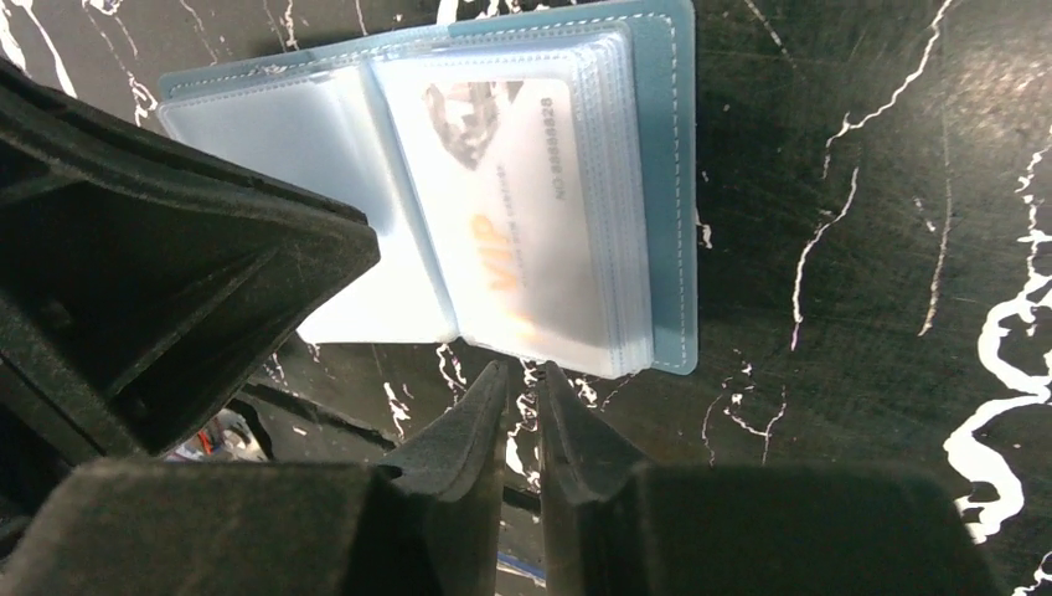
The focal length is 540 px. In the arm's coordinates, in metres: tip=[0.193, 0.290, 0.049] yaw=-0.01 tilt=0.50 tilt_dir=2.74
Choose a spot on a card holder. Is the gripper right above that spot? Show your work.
Card holder: pixel (494, 130)
Going straight down, the gripper lands at: (550, 327)
Offset right in the picture ≈ -0.016 m
Offset up in the picture ≈ 0.059 m
Picture right, in the arm's axes = (cos(yaw), sin(yaw)) = (cos(-0.01), sin(-0.01)) = (1.000, -0.010)
Picture up, in the arm's axes = (-sin(yaw), cos(yaw)) = (0.010, 1.000)
Move = offset right × picture right + offset up × picture up = -0.016 × (1.000, -0.010) + 0.059 × (0.010, 1.000) = (-0.015, 0.059) m
New position = tip + move = (0.193, 0.290) + (-0.015, 0.059) = (0.178, 0.349) m
Length of the move = √((-0.015)² + 0.059²) = 0.061 m
Lined up (within 0.02 m)? 0.061 ≥ 0.02, so no
